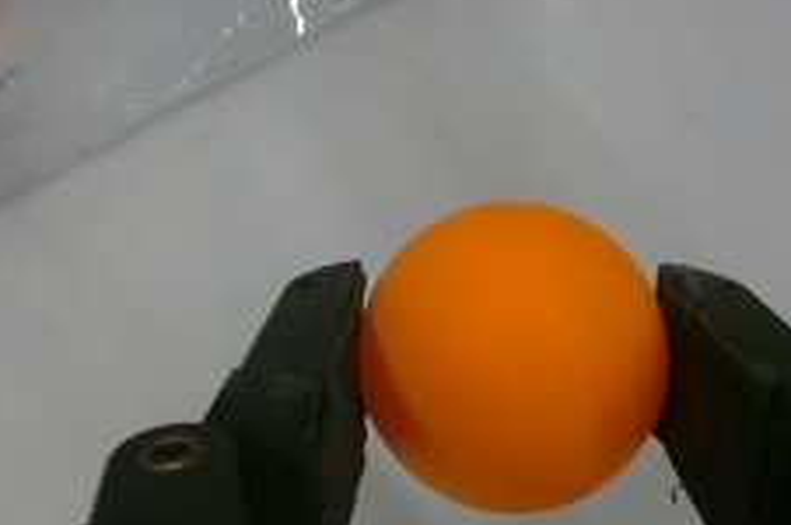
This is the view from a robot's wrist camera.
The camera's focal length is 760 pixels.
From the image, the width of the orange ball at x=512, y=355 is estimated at 3.5 cm.
